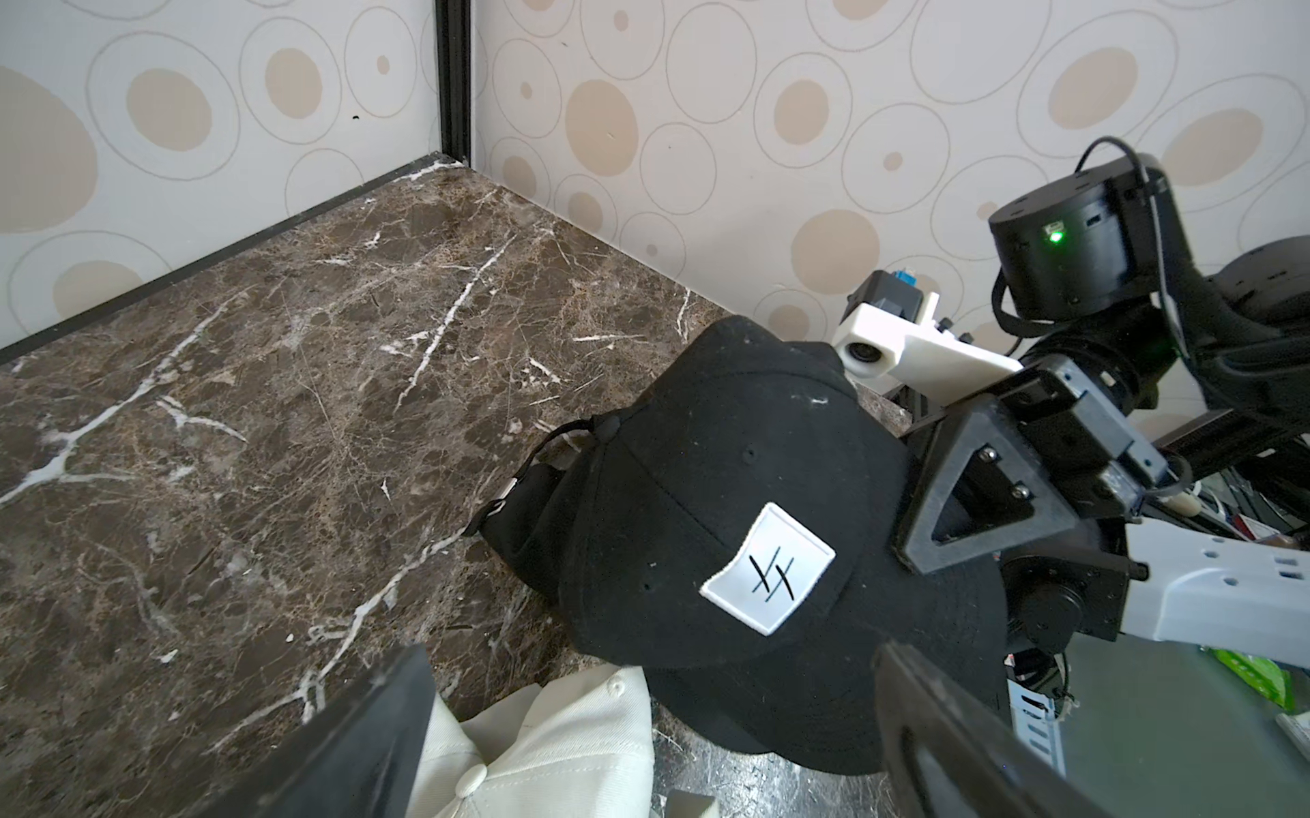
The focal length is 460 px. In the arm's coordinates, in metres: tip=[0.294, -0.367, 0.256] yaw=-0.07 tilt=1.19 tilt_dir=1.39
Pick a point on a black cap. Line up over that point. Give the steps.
Black cap: pixel (748, 438)
Going straight down, the gripper lands at: (560, 750)
Offset right in the picture ~ 0.055 m
Offset up in the picture ~ 0.096 m
Picture right, in the arm's axes = (cos(yaw), sin(yaw)) = (cos(-0.07), sin(-0.07)) = (0.998, -0.070)
Picture up, in the arm's axes = (-sin(yaw), cos(yaw)) = (0.070, 0.998)
Move = offset right * picture right + offset up * picture up = 0.055 * (0.998, -0.070) + 0.096 * (0.070, 0.998) = (0.062, 0.092) m
Target = tip + move = (0.294, -0.367) + (0.062, 0.092) = (0.356, -0.275) m
Distance to move = sqrt(0.062**2 + 0.092**2) = 0.111 m
Lined up already (within 0.02 m)? 0.111 >= 0.02, so no
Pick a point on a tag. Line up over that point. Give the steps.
Tag: pixel (761, 586)
Going straight down, the gripper lands at: (560, 750)
Offset right in the picture ~ 0.075 m
Offset up in the picture ~ 0.051 m
Picture right, in the arm's axes = (cos(yaw), sin(yaw)) = (cos(-0.07), sin(-0.07)) = (0.998, -0.070)
Picture up, in the arm's axes = (-sin(yaw), cos(yaw)) = (0.070, 0.998)
Move = offset right * picture right + offset up * picture up = 0.075 * (0.998, -0.070) + 0.051 * (0.070, 0.998) = (0.078, 0.046) m
Target = tip + move = (0.294, -0.367) + (0.078, 0.046) = (0.372, -0.321) m
Distance to move = sqrt(0.078**2 + 0.046**2) = 0.091 m
Lined up already (within 0.02 m)? 0.091 >= 0.02, so no
